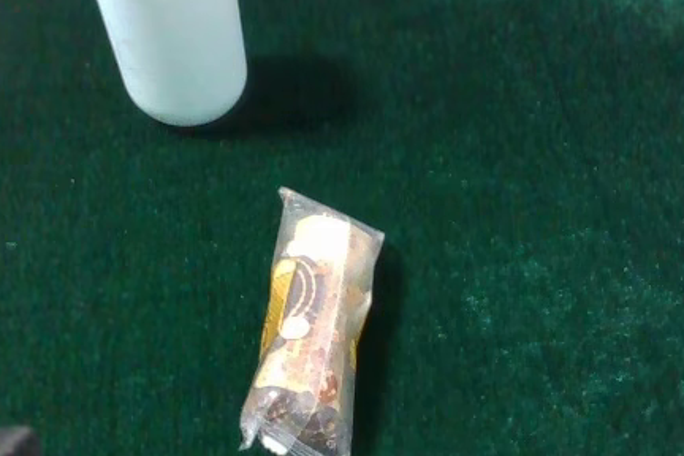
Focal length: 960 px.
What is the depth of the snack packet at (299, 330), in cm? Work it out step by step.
True size: about 4.1 cm
Opposite edges: (264, 324), (356, 340)
Size in pixels = sqrt((356 - 264)^2 + (340 - 324)^2) = 93 px
Depth = focal length * true size / size in pixels = 960 * 4.1 / 93 = 42.3 cm
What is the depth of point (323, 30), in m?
0.593
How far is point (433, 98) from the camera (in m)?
0.555
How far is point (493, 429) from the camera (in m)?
0.419
